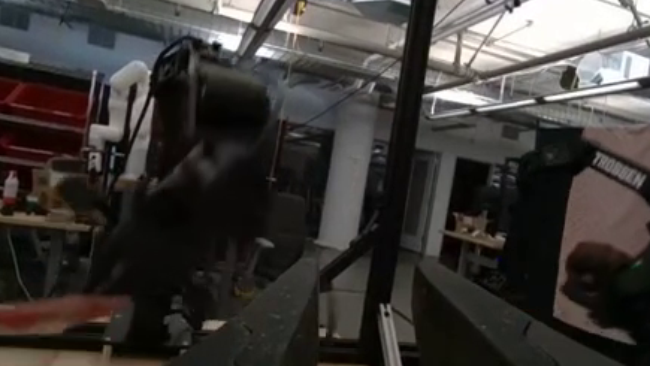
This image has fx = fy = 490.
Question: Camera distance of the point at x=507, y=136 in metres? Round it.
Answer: 4.9

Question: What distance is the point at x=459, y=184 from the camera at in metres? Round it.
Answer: 4.7

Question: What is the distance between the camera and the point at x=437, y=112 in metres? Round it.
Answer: 4.8

